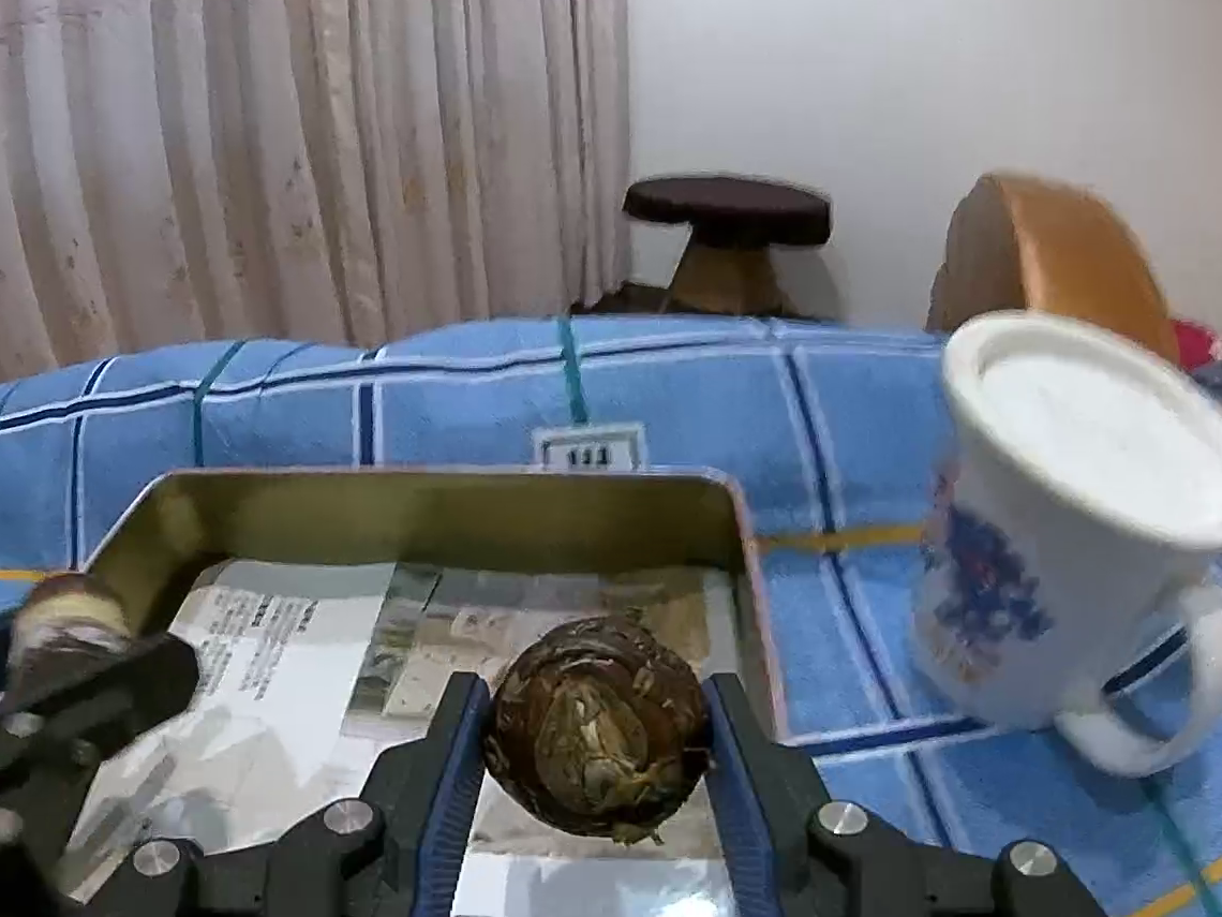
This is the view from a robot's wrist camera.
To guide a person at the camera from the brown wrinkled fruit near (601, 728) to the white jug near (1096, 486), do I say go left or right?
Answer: Right
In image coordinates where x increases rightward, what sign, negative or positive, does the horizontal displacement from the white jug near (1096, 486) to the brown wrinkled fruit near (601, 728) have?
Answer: Negative
